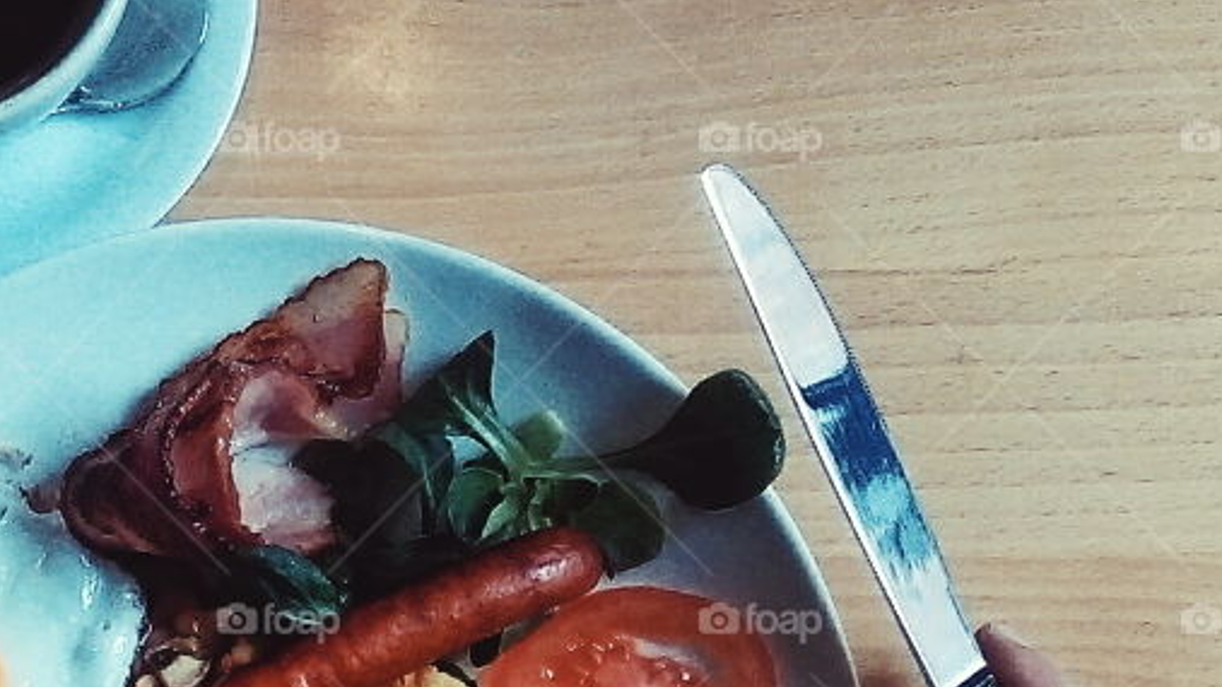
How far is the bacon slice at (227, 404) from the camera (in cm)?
56.7
